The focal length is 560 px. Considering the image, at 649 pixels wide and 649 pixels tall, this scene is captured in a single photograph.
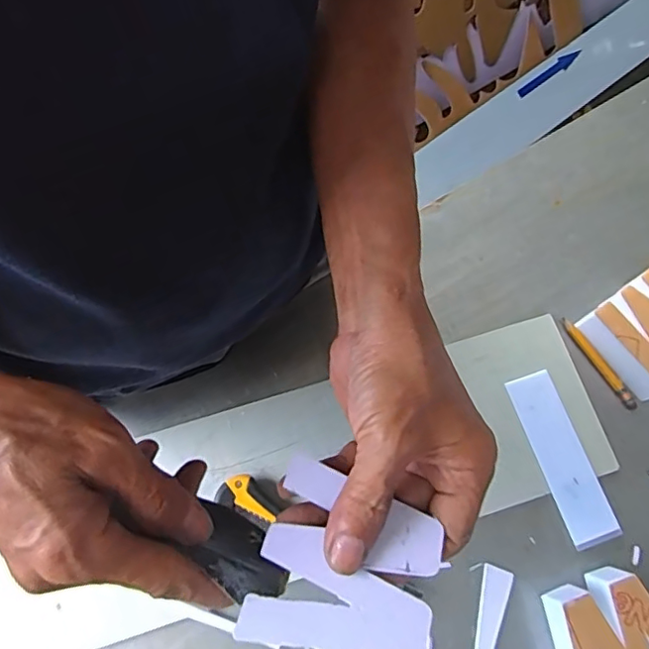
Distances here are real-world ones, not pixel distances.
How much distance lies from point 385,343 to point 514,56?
1.398 metres

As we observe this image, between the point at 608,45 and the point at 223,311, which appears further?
the point at 608,45

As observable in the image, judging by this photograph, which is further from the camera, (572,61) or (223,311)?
(572,61)

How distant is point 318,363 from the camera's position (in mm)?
481

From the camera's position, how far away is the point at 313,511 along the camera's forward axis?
0.274 meters

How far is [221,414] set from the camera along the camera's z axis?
463 millimetres

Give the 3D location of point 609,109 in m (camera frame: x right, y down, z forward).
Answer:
(0.287, -0.216, 0.554)

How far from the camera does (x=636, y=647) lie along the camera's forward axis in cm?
37.9

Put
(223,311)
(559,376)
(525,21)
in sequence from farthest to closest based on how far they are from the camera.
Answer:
(525,21) > (559,376) > (223,311)

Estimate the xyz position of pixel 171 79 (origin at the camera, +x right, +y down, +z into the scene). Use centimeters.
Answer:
(-6.4, -10.3, 23.5)

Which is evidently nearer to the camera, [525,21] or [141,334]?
[141,334]

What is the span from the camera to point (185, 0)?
20.9 centimetres

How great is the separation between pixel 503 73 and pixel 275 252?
1.325 m

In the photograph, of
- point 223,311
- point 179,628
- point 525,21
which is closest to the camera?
point 223,311

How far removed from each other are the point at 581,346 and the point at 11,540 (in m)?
0.436

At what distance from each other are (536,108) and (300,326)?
125.2cm

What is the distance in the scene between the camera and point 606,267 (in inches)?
20.17

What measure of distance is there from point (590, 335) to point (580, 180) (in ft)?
0.540

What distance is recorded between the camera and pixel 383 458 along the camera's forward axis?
24.7 cm

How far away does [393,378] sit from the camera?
25.4 cm

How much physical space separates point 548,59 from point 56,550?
157.6cm

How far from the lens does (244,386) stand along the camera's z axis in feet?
1.554

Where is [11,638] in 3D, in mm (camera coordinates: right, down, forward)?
(-229, 230, 424)
